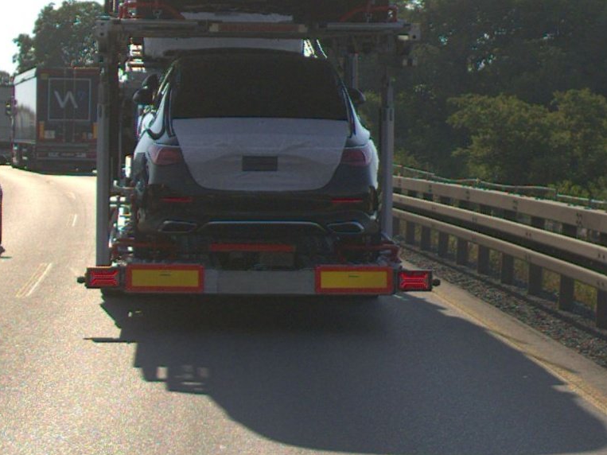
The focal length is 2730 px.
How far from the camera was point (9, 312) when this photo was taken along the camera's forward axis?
844 inches

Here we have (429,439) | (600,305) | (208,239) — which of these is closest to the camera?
(429,439)

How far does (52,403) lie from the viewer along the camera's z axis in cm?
1475

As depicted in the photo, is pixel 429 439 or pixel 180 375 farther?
pixel 180 375

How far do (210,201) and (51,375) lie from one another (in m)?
3.26

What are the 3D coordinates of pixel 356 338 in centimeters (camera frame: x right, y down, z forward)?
(38, 78, 1952)

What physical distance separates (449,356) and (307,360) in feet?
3.74

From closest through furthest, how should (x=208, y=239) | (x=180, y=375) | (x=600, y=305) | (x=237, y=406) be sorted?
(x=237, y=406) < (x=180, y=375) < (x=208, y=239) < (x=600, y=305)

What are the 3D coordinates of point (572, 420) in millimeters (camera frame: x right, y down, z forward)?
(1412, 1005, 14355)

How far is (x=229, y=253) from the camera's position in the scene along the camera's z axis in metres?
20.6

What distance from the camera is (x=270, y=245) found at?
69.0 feet

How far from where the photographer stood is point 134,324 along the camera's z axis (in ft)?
64.0

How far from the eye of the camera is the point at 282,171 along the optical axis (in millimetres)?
19290

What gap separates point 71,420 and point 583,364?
15.9ft

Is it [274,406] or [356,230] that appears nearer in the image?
[274,406]

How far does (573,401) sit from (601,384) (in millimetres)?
1091

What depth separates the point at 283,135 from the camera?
760 inches

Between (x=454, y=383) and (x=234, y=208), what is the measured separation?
5.04 m

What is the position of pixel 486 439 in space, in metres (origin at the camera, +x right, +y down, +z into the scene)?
(0.90, 1.03, 13.40)

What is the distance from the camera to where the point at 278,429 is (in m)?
13.6

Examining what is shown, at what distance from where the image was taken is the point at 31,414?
14317 millimetres

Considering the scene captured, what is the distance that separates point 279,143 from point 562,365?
2917 millimetres

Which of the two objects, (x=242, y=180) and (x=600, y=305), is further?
(x=600, y=305)
